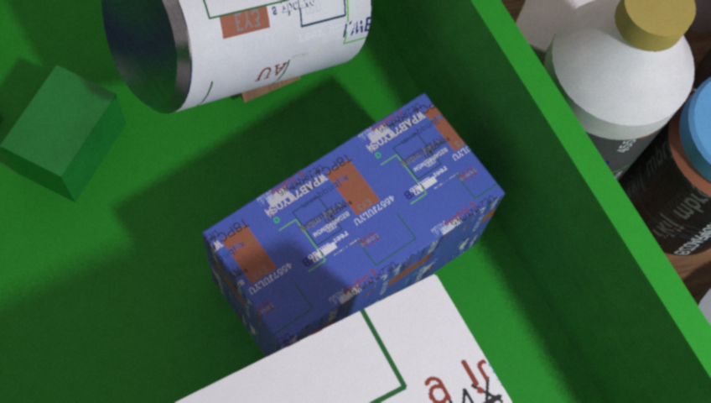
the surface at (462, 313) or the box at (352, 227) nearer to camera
The box at (352, 227).
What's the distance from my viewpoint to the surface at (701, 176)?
About 17.9 in.
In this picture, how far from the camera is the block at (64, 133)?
About 19.4 in.
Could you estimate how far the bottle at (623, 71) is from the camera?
About 16.7 in.
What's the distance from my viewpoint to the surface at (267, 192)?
About 17.5 in.
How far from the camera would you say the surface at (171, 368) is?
About 19.3 in.
